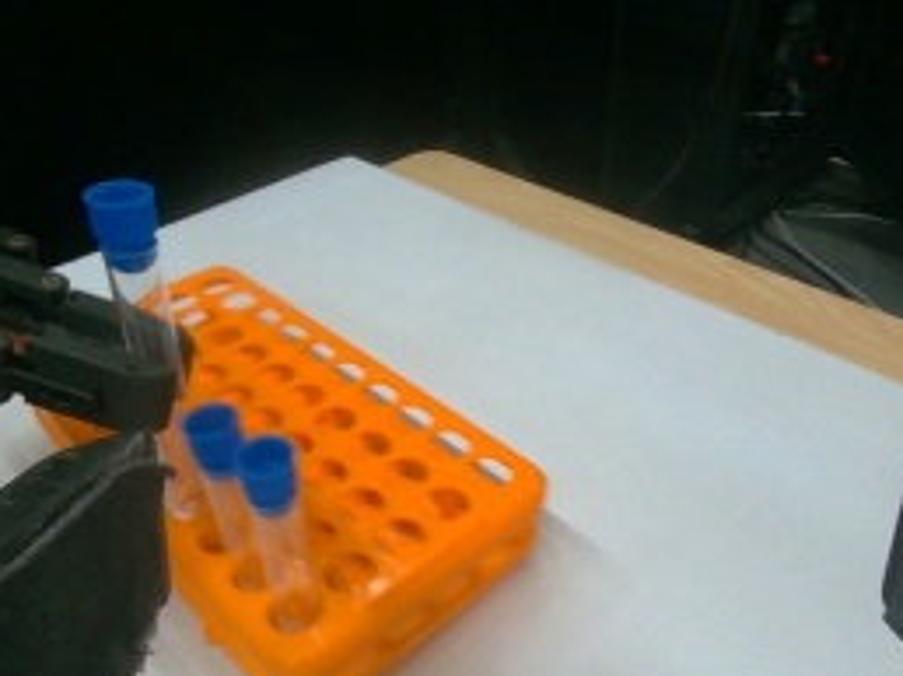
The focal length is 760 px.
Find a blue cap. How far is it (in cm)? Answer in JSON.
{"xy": [264, 457], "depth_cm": 20.7}
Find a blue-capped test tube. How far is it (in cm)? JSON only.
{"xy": [215, 425], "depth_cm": 21.5}
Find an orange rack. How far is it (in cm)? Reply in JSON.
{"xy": [425, 495], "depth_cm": 28.4}
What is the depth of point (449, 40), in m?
1.558
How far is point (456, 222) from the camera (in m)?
0.558
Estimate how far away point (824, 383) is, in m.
0.401
